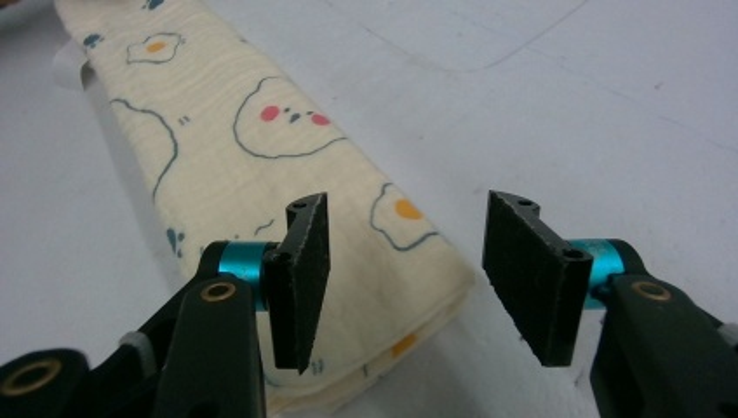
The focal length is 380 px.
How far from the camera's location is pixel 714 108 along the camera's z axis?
13.5cm

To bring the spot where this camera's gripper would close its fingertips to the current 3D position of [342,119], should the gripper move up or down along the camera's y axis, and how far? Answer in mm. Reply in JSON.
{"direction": "up", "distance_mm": 47}

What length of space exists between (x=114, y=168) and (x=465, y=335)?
0.181 m

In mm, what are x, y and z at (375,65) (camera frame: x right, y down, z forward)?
(3, -70, 186)

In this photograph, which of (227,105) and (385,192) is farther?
(227,105)

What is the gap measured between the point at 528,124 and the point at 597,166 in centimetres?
3.0

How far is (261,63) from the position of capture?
177 mm

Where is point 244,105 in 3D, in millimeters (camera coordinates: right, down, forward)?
(-53, -44, 162)

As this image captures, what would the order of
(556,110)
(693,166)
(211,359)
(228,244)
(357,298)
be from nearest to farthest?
(211,359) → (228,244) → (357,298) → (693,166) → (556,110)

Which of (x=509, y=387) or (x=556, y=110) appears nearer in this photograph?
(x=509, y=387)

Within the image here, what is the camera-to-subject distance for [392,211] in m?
0.109

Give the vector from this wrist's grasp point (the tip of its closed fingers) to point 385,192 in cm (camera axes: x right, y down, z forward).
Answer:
(-0.4, -1.1, 0.2)

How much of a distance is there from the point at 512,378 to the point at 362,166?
3.01 inches

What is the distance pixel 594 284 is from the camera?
70 millimetres

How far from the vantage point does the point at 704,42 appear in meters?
0.152

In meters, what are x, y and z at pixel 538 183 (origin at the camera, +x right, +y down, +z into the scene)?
(0.060, -0.009, 0.134)

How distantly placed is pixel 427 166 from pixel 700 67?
113mm

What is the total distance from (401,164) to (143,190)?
0.391 feet

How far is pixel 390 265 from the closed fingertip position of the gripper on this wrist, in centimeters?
1.1

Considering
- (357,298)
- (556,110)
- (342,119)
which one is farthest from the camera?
(342,119)

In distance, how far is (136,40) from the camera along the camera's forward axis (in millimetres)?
209

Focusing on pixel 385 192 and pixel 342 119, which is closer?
pixel 385 192

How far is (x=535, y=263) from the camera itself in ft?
0.241

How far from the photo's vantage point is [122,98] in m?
0.184

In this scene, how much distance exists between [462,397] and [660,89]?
13.7cm

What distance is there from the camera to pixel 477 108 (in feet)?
0.519

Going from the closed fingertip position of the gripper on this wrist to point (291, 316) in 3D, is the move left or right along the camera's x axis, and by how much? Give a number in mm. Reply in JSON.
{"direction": "left", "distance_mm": 22}
